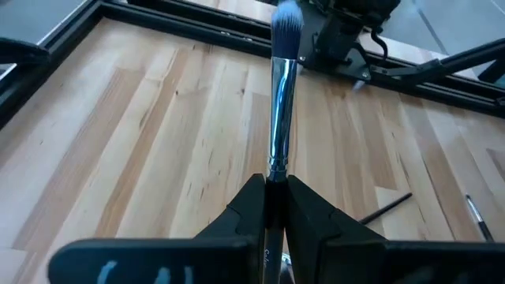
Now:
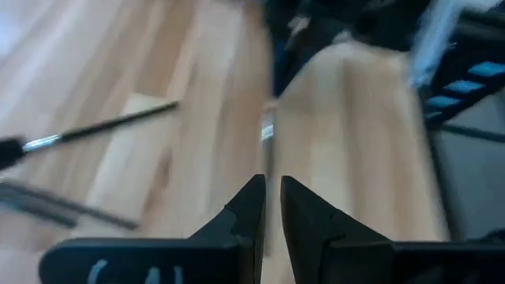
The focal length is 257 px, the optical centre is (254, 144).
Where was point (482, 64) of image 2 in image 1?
out of view
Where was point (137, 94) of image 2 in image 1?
[379, 187]
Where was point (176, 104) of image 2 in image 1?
[409, 195]
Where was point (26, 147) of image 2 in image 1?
hidden
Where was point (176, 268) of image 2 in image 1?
on the gripper
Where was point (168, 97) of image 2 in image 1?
[399, 189]
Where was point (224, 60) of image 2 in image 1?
[416, 155]
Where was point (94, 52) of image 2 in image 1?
[333, 152]
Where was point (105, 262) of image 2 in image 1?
on the gripper
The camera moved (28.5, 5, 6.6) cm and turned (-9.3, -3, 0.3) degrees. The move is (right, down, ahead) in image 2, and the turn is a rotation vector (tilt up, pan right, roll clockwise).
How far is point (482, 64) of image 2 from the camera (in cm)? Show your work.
Same point in image 1: out of view, so can't triangulate
Depth by eye ≈ 39.6 cm
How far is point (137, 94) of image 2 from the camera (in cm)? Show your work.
Same point in image 1: (379, 187)
Lens distortion: small
Without the rotation = (379, 187) rotated by (9.3, 3, -0.3) degrees = (394, 145)
Shift in x = 394 − 137 = 257 px
Pixels from centre = 394 − 254 = 140 px
Depth = (focal length × move right − pixels from centre × move ahead) / shift = (257 × 28.5 − 140 × 6.6) / 257 = (7324.5 − 924) / 257 = 6400.5 / 257 = 24.9 cm
